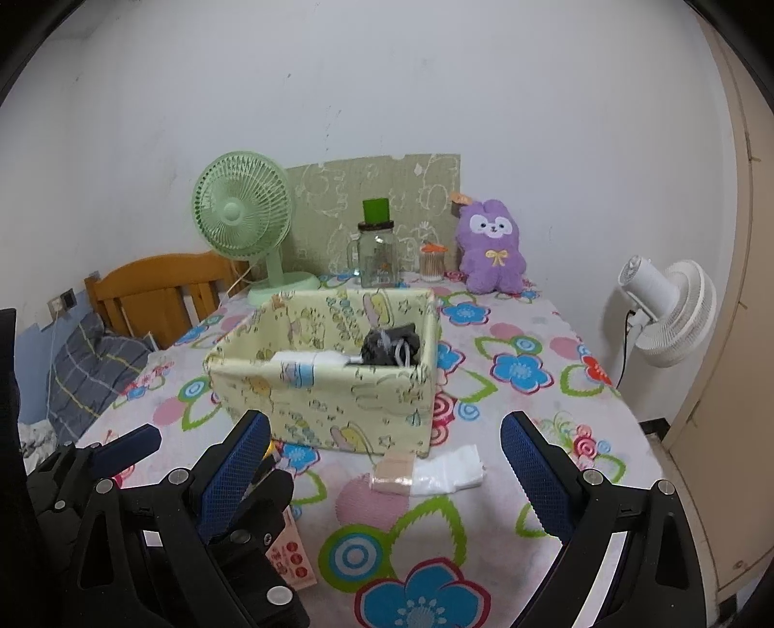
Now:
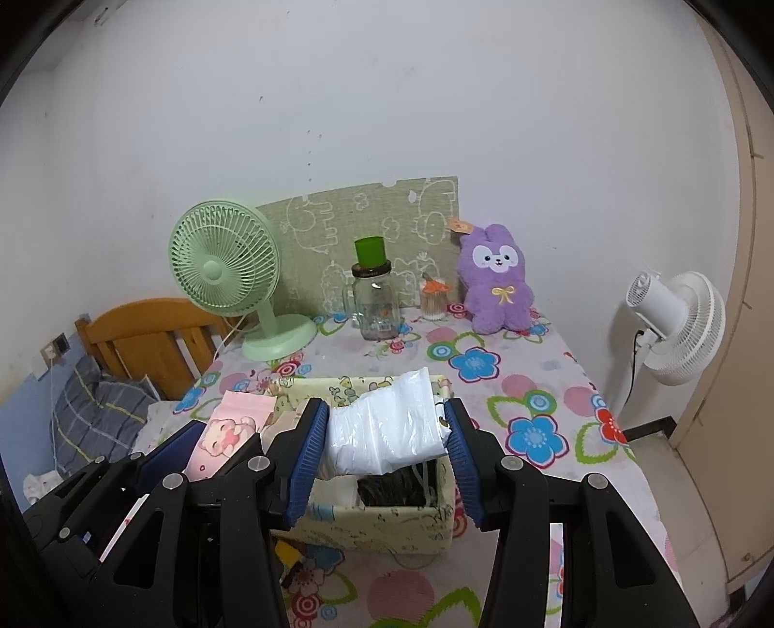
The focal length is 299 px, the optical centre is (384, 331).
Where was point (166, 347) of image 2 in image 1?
[172, 304]
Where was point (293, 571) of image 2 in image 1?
[264, 466]
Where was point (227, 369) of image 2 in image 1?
[230, 313]
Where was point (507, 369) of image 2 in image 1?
[496, 319]
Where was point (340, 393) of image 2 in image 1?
[335, 304]
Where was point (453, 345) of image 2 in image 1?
[447, 299]
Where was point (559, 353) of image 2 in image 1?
[548, 312]
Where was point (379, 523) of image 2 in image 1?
[356, 386]
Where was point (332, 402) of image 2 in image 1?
[328, 314]
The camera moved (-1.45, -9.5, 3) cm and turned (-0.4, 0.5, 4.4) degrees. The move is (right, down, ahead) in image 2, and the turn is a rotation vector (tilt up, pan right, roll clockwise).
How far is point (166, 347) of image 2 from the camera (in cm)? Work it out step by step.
In image 1: (172, 304)
Lens distortion: too large to triangulate
Estimated depth: about 76.4 cm
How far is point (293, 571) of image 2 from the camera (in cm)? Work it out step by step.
In image 1: (264, 466)
Lens distortion: too large to triangulate
Estimated depth: about 19.9 cm
